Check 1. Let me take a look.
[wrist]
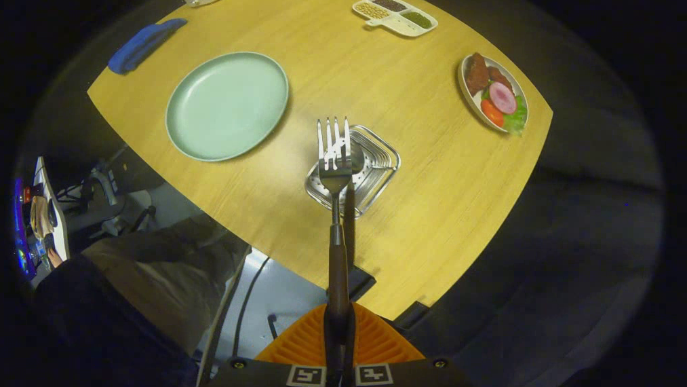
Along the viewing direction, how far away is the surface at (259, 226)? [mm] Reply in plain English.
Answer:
It's 323 millimetres away.
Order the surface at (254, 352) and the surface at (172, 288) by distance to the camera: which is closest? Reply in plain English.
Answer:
Going with the surface at (172, 288).
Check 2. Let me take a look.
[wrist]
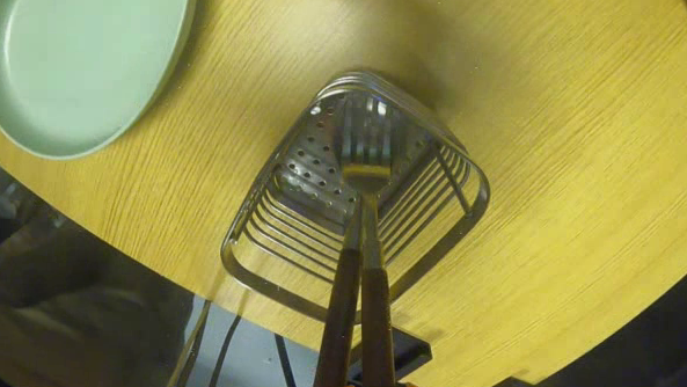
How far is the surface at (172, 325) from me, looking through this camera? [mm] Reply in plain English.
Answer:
508 millimetres from the camera.
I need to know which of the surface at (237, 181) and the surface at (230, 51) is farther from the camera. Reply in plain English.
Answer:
The surface at (237, 181) lies farther out.
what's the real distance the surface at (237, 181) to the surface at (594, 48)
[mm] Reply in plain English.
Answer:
roughly 250 millimetres
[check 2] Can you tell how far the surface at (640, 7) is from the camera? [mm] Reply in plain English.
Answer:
I'd estimate 158 millimetres.
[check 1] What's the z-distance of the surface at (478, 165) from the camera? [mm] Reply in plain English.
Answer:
Estimated at 351 millimetres.
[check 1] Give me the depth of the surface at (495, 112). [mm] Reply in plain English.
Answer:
Depth: 327 millimetres.
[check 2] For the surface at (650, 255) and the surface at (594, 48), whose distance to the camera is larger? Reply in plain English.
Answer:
It's the surface at (650, 255).
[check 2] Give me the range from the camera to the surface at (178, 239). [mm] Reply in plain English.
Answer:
Roughly 272 millimetres.
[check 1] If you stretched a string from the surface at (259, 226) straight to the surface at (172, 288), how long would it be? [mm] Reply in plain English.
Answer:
About 235 millimetres.
